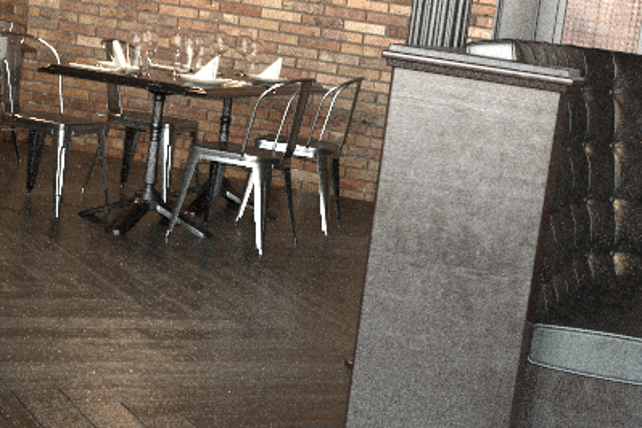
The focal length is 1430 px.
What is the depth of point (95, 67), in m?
6.91
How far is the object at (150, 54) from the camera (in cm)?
690.9
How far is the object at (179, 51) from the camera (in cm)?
715.4
